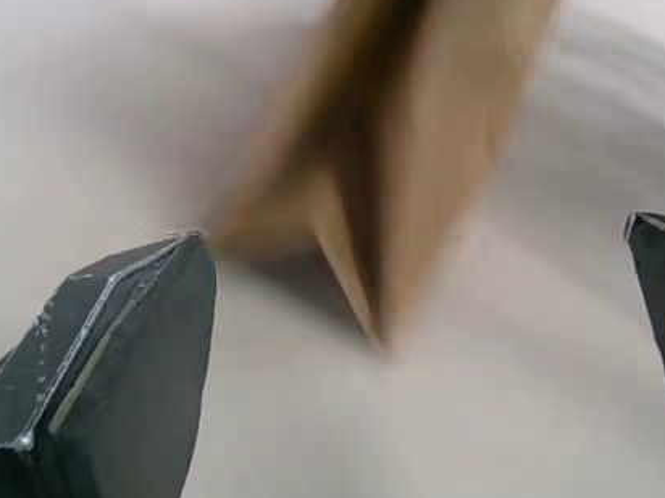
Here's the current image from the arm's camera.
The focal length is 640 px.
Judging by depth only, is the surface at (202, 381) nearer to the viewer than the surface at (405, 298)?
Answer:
Yep
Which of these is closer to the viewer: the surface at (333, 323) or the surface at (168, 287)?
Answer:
The surface at (168, 287)
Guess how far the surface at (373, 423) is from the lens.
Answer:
Roughly 6.3 inches
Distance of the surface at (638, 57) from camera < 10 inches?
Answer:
Nope
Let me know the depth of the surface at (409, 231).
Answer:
Roughly 6.9 inches
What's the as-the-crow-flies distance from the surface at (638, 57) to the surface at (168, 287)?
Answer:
Roughly 16.7 inches
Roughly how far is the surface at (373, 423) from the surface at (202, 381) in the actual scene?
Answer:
Roughly 3.0 inches
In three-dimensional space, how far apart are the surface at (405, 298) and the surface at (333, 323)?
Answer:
Roughly 0.9 inches
